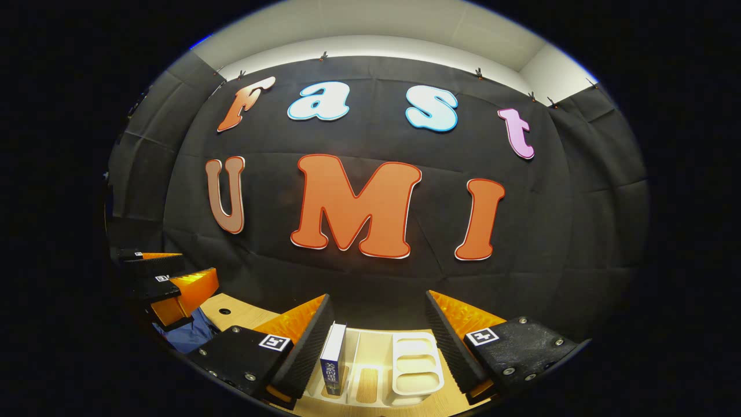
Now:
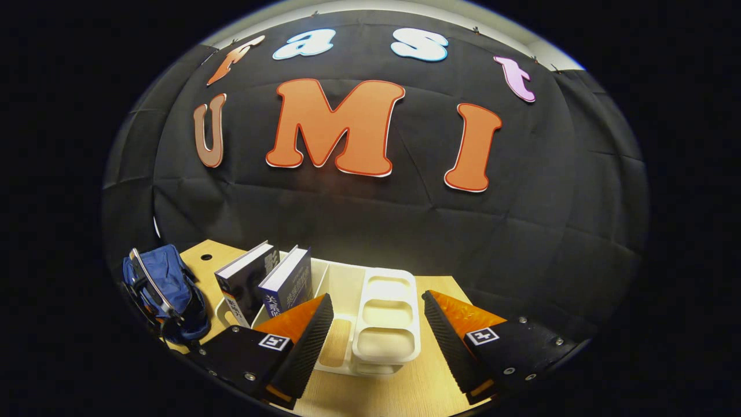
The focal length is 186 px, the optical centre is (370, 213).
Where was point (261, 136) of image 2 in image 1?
[284, 212]
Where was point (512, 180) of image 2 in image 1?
[512, 242]
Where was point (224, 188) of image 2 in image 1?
[244, 256]
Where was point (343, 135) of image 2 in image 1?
[366, 222]
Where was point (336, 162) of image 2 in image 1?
[360, 246]
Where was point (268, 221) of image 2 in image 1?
[291, 289]
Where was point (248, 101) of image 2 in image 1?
[268, 168]
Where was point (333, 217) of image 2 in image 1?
[356, 290]
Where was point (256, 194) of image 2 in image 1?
[280, 266]
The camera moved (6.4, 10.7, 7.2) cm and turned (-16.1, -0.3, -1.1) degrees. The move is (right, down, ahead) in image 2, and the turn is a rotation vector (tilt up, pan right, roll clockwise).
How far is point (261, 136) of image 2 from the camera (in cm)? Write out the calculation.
Match in image 1: (284, 212)
Lens distortion: too large to triangulate
Estimated depth ≈ 44.8 cm
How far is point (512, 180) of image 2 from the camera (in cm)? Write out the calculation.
Match in image 1: (512, 242)
Lens distortion: too large to triangulate
Estimated depth ≈ 50.2 cm
